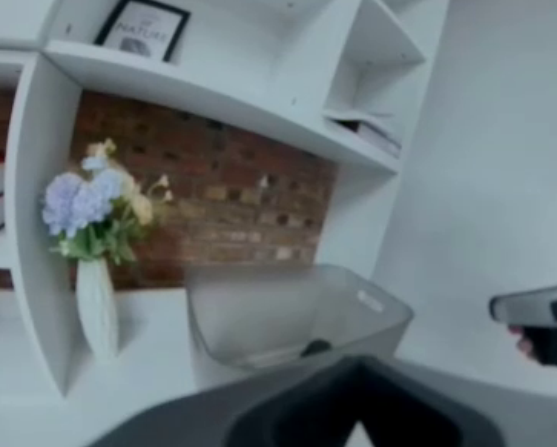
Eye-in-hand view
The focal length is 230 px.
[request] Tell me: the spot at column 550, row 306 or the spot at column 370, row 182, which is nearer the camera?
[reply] spot at column 550, row 306
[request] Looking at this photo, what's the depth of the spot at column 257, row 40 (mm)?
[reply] 514
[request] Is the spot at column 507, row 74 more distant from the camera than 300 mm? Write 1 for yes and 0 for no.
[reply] 1
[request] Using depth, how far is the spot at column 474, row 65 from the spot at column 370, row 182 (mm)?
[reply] 713
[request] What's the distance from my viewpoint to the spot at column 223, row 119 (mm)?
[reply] 519
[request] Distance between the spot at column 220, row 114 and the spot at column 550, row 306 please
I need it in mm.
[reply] 575
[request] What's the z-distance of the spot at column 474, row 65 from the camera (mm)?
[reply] 604
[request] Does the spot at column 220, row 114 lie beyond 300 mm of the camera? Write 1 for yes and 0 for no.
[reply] 1
